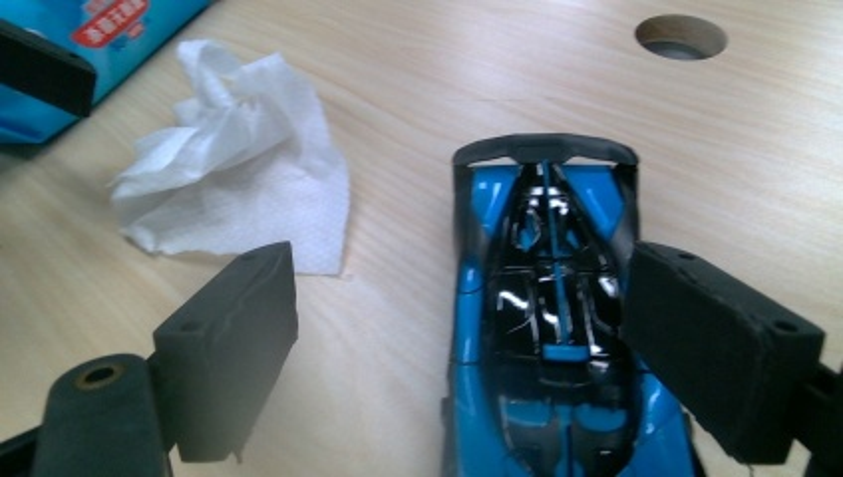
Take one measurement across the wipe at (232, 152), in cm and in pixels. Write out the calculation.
Actual size ≈ 9.8 cm
Edge pixels: (140, 140), (346, 169)
Size in the image = √((346 − 140)² + (169 − 140)²) = 208 px
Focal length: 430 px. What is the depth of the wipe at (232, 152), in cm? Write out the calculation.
Depth = focal length × actual size ÷ size in the image = 430 × 9.8 ÷ 208 = 20.3 cm
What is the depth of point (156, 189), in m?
0.19
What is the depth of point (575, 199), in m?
0.15
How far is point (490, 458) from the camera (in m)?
0.11
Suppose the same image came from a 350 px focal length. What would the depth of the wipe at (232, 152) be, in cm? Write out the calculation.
Depth = focal length × actual size ÷ size in the image = 350 × 9.8 ÷ 208 = 16.5 cm
